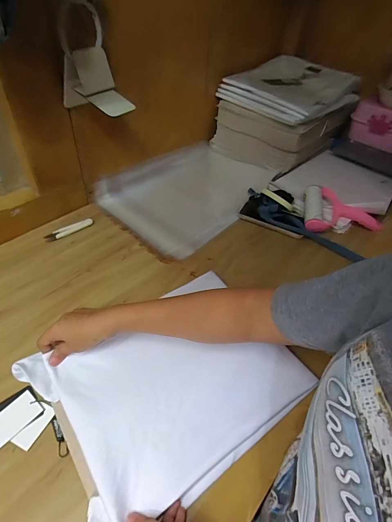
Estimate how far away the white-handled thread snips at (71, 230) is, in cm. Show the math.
Endpoints: (44, 239), (93, 221)
True size ≈ 11.1 cm
Size in pixels = √((93 - 44)² + (239 - 221)²) = 52 px
Focal length ≈ 300 px
Depth = focal length × true size / size in pixels = 300 × 11.1 / 52 = 64.0 cm
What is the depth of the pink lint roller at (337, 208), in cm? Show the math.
Endpoints: (304, 224), (379, 222)
True size ≈ 17.4 cm
Size in pixels = √((379 - 304)² + (224 - 222)²) = 75 px
Depth = focal length × true size / size in pixels = 300 × 17.4 / 75 = 69.6 cm
